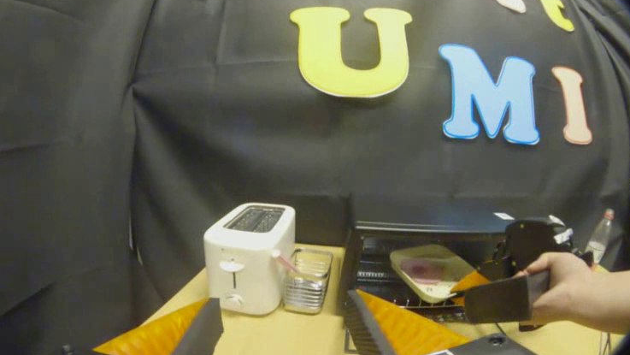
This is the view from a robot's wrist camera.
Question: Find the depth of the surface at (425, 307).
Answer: Approx. 0.430 metres.

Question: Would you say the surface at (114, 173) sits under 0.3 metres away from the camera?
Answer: No.

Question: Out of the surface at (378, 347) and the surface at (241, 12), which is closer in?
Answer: The surface at (378, 347).

